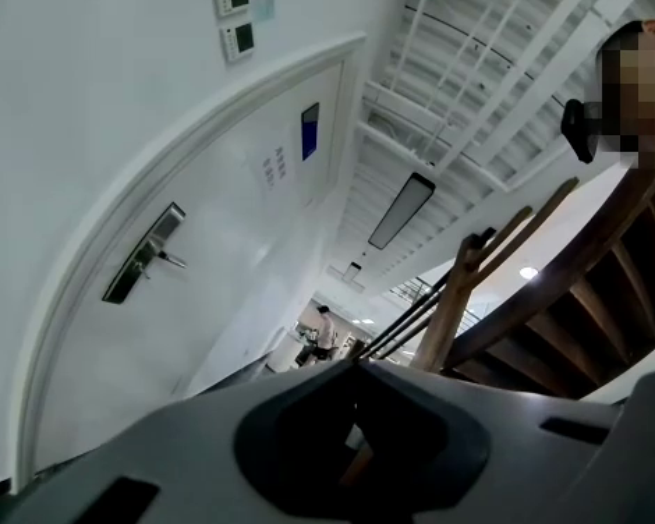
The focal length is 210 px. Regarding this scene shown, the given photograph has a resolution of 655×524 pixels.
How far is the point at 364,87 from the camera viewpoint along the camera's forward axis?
3.318 ft

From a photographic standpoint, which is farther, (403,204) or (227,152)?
(403,204)

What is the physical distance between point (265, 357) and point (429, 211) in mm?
3793

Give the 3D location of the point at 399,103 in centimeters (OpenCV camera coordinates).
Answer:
(39.9, -93.2, 100.2)

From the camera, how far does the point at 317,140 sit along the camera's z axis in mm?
1004

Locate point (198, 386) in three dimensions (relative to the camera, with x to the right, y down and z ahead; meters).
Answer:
(-1.027, 0.971, 1.404)

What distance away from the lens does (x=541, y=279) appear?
746 mm

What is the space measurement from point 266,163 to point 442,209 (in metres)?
1.680

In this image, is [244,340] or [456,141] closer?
[456,141]

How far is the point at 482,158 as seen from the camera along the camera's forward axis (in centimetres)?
94.0

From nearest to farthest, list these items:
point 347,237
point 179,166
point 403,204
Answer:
point 179,166 → point 403,204 → point 347,237

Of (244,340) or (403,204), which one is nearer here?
(403,204)

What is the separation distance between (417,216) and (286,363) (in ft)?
10.969

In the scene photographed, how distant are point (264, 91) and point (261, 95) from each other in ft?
0.049

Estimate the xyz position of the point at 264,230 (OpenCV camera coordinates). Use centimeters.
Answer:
(-34.6, -16.9, 112.3)

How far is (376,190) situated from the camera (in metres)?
2.124

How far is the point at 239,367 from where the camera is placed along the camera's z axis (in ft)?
7.721

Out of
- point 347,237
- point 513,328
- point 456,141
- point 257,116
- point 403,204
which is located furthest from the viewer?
point 347,237

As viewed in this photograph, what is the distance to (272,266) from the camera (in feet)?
5.172

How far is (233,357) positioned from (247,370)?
109.7 cm

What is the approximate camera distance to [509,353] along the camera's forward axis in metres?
0.937

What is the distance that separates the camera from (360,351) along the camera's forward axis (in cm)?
282.2

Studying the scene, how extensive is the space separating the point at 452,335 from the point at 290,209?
1.327m
